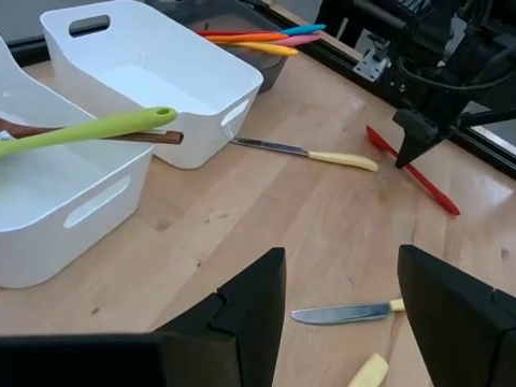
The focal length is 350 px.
1. Which side of the frame, left or right, would you cut away to lose the yellow-handled knife at 339,315 while keeping the green spoon at 62,135?
right
2. If the arm was aimed at the yellow-handled knife at 339,315 but stopped at the green spoon at 62,135, on which side of its target did it miss, right or left?
left
